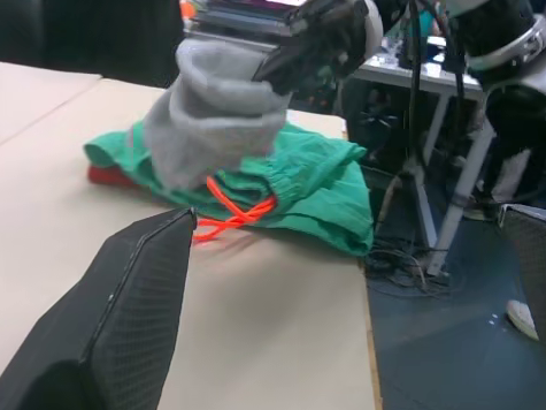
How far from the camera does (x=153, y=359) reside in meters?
0.07

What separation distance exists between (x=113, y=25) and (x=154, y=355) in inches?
37.11

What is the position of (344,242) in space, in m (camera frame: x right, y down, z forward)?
(0.064, 0.033, 0.403)

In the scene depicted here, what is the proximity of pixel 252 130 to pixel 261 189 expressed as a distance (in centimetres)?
14.2

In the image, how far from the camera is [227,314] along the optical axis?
0.32 metres

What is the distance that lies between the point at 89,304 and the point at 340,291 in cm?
31.0

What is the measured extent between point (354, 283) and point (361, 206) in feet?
0.32

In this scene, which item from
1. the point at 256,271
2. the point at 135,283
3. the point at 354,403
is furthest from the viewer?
the point at 256,271

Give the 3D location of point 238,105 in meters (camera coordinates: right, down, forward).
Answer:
(-0.021, -0.063, 0.284)

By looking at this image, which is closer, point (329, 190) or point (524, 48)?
point (524, 48)

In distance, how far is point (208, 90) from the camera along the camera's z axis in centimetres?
27.7

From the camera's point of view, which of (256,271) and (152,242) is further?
(256,271)

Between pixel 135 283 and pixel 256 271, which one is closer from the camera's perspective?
pixel 135 283

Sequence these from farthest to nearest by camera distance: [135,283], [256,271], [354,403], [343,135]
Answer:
[343,135] → [256,271] → [354,403] → [135,283]

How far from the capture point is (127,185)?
17.84 inches

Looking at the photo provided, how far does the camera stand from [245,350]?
0.30 m

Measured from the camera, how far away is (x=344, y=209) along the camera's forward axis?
0.43m

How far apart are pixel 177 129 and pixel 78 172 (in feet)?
0.72

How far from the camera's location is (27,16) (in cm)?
89.9

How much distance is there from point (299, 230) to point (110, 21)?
0.70 m

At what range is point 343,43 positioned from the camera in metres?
0.30

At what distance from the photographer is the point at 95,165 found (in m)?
0.46

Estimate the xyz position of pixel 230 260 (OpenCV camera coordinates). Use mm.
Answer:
(-34, 45, 375)
